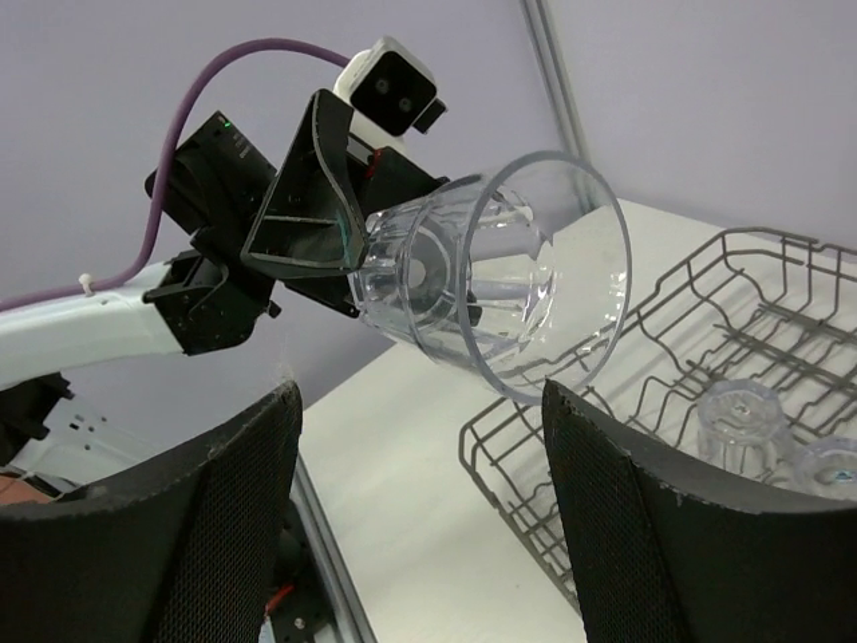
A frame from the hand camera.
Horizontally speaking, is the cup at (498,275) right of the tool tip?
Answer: Yep
